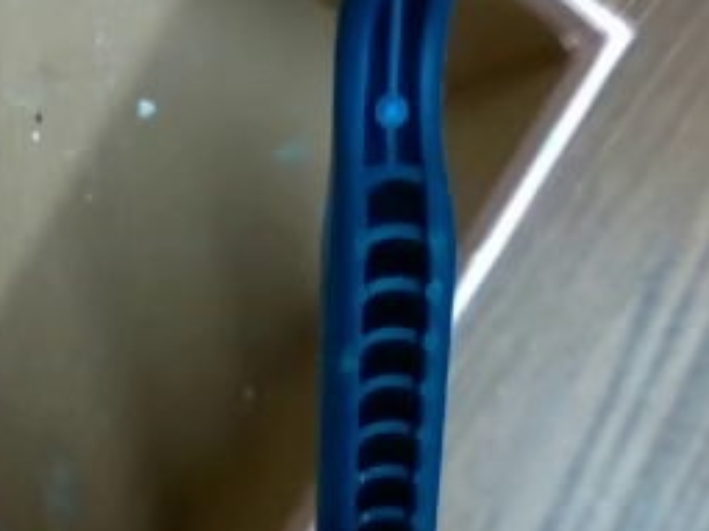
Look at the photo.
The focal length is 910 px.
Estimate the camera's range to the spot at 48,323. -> 23.9 cm
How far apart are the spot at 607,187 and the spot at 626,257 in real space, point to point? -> 2.1 cm
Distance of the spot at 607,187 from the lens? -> 26.0 cm
